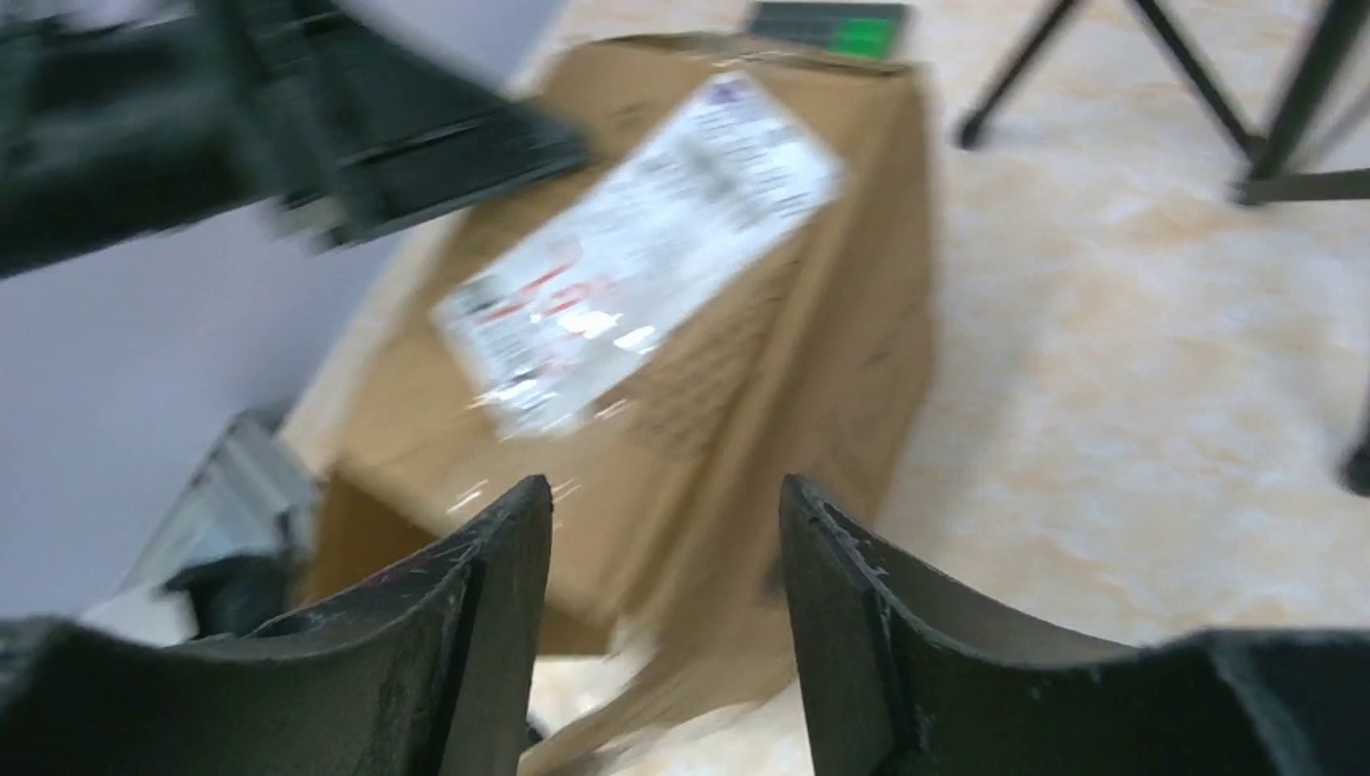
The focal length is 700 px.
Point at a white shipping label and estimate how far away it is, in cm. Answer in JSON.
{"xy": [558, 319], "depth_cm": 22.6}
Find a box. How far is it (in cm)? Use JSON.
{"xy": [777, 388], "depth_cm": 20.2}
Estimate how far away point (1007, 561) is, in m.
0.36
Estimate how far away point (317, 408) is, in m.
0.64
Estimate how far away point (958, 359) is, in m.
0.41
